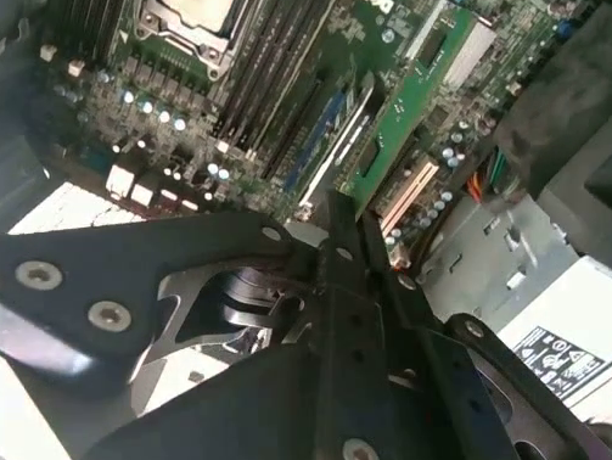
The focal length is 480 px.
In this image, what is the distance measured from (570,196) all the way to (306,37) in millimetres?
197

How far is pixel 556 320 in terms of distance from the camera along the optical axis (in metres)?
0.254

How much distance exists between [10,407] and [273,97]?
12.09 inches

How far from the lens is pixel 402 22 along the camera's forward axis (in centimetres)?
32.1

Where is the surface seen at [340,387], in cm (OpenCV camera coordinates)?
(0.5, 2.5, 7.5)

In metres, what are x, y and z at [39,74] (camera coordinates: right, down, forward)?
(-0.198, -0.115, 0.362)

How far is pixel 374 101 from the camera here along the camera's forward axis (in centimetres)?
28.4

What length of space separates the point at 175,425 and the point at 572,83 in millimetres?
281

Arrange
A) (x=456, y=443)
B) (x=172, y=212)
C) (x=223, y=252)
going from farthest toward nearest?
(x=172, y=212)
(x=223, y=252)
(x=456, y=443)

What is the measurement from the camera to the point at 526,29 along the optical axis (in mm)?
315

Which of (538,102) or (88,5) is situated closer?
(538,102)

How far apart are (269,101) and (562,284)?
0.229 metres

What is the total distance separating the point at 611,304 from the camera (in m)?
0.245

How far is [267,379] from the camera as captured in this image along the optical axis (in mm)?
80

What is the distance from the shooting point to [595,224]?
22.6 cm

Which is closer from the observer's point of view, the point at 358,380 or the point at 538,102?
the point at 358,380

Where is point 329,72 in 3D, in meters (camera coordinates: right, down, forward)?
(0.016, -0.110, 0.342)

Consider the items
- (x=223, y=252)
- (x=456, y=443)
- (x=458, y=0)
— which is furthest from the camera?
(x=458, y=0)

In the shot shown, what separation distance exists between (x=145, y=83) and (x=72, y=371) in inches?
12.80

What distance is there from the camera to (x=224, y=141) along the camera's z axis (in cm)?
35.8

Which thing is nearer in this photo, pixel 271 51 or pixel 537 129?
pixel 537 129

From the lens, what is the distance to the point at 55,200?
1.135ft

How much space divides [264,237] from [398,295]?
0.123 ft
